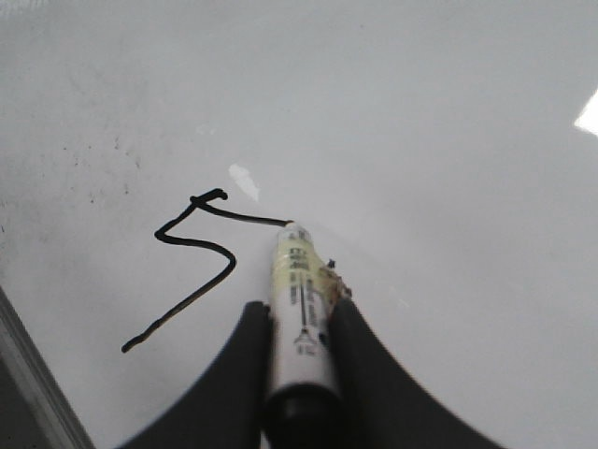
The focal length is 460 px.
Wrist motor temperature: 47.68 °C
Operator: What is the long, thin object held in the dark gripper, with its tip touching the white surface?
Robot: It looks like a marker or pen.
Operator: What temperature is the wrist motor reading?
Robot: The wrist motor is reading 47.68 °C.
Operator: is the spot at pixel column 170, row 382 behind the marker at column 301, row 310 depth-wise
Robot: yes
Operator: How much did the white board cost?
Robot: The photo can't show what the board cost, so I can't tell.
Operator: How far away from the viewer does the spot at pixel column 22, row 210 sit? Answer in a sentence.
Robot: It's about 26.8 centimetres away.
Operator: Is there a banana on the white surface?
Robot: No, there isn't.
